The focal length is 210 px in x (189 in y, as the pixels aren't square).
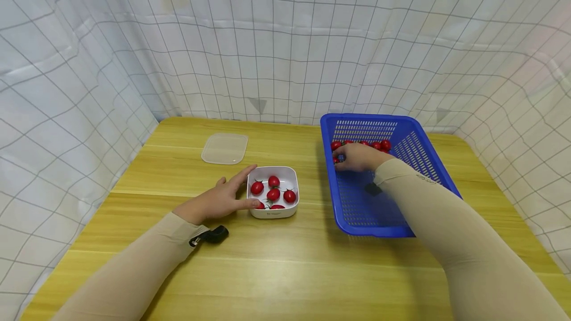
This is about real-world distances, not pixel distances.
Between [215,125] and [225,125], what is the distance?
0.034 m

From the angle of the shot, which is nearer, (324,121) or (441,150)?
(324,121)

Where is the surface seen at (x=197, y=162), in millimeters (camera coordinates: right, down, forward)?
(-260, 5, 573)

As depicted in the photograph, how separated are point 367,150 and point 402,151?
0.169 meters

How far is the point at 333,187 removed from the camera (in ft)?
1.408

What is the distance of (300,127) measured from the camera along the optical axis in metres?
0.703

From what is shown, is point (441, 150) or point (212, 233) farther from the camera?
point (441, 150)

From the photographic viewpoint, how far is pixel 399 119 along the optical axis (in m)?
0.591

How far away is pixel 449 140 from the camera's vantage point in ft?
2.361

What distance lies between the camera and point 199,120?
0.689 metres

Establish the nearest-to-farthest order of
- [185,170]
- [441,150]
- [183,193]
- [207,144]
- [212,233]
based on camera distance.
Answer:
[212,233] → [183,193] → [185,170] → [207,144] → [441,150]

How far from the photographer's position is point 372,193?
0.502 m

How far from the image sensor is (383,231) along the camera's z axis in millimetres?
386

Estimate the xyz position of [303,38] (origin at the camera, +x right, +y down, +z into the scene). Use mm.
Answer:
(20, -317, 499)

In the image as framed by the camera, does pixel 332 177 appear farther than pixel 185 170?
No

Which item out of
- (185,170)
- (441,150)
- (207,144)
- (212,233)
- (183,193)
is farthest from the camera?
(441,150)

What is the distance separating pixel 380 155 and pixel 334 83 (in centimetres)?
27.5

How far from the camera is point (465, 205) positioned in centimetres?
31.3

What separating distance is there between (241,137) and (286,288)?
439 millimetres

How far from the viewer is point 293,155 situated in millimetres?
617

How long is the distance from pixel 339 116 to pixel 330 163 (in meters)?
0.193

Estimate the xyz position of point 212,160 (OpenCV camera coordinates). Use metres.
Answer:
(-0.220, -0.001, 0.576)

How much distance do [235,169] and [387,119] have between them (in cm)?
44.4
